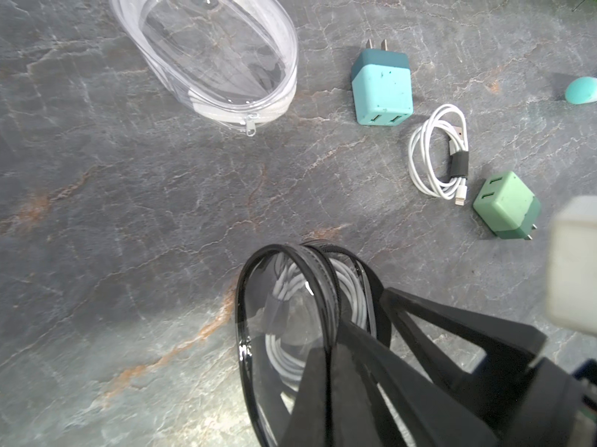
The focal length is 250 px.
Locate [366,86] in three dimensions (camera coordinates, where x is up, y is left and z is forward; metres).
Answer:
(0.095, -0.051, 0.181)

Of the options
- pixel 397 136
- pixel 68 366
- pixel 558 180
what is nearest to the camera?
pixel 68 366

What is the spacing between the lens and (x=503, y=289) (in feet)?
0.738

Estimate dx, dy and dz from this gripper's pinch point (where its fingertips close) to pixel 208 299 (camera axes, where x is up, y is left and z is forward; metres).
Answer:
(0.004, 0.065, 0.071)

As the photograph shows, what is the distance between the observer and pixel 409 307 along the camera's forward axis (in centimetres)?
11.9

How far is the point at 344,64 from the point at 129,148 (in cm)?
16.6

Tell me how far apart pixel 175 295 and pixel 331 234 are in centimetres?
10.9

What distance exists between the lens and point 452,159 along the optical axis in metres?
0.218

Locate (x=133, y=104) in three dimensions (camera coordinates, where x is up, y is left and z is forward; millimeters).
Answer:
(70, 102, 166)

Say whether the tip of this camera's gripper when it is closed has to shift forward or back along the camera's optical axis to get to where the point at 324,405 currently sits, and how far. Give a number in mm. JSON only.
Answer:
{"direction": "back", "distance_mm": 29}

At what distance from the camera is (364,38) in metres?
0.210

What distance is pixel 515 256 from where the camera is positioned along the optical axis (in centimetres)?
23.2

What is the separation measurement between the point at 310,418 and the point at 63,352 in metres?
0.156

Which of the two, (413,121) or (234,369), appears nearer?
(234,369)

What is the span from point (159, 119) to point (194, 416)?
17.3cm

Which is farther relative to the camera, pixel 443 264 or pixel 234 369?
pixel 443 264

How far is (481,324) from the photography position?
0.100 m

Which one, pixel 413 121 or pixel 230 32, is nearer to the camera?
pixel 230 32

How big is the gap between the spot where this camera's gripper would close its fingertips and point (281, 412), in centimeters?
6.1

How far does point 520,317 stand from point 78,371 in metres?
0.345

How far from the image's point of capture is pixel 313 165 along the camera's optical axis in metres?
0.190

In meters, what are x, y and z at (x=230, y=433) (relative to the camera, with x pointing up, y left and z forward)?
(-0.123, 0.041, 0.163)

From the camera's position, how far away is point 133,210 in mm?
162

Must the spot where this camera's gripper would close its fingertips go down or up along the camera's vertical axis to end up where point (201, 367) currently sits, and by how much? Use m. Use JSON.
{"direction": "down", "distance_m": 0.034}

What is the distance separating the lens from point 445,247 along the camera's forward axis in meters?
0.213

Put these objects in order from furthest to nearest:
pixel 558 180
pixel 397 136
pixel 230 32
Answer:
pixel 558 180 → pixel 397 136 → pixel 230 32

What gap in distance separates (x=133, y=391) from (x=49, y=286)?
7.1 cm
